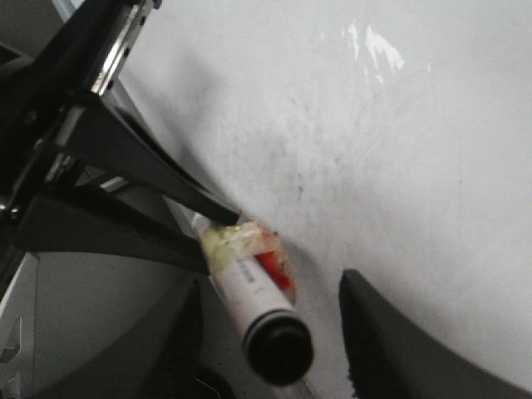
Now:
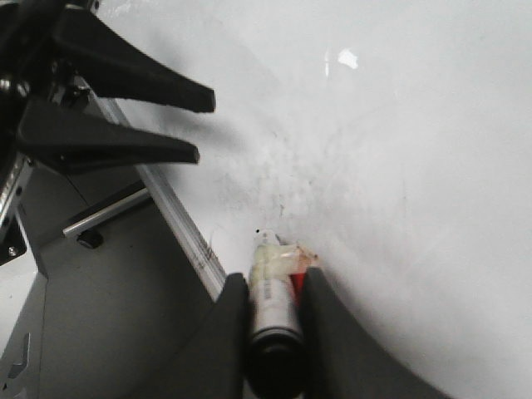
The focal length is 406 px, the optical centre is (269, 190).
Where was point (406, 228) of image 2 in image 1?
[462, 219]
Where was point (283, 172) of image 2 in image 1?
[303, 147]
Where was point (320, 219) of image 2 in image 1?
[348, 205]
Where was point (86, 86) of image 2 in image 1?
hidden
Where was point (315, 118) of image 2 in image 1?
[345, 80]
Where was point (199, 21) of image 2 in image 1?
out of view
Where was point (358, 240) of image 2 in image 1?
[396, 232]
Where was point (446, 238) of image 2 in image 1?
[517, 235]
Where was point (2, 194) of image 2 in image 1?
moved
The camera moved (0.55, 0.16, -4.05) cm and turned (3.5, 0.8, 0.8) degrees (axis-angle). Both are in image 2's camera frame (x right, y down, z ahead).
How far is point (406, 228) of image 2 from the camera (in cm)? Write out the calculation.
Match in image 1: (462, 219)
Lens distortion: small
Corrected for the turn = (462, 219) rotated by (-3.5, -0.8, -0.8) degrees = (457, 241)
Disparity in x = 457 - 406 = 51 px
Pixels from centre = 457 - 269 = 188 px
Depth = (focal length * move right - pixels from centre * move ahead) / disparity = (406 * 0.55 - 188 * (-4.05)) / 51 = (223.3 - (-761.4)) / 51 = 984.7 / 51 = 19.3 cm
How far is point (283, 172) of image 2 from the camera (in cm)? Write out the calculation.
Match in image 1: (303, 147)
Lens distortion: small
Corrected for the turn = (303, 147) rotated by (-3.5, -0.8, -0.8) degrees = (297, 172)
Disparity in x = 297 - 283 = 14 px
Pixels from centre = 297 - 269 = 28 px
Depth = (focal length * move right - pixels from centre * move ahead) / disparity = (406 * 0.55 - 28 * (-4.05)) / 14 = (223.3 - (-113.4)) / 14 = 336.7 / 14 = 24.1 cm
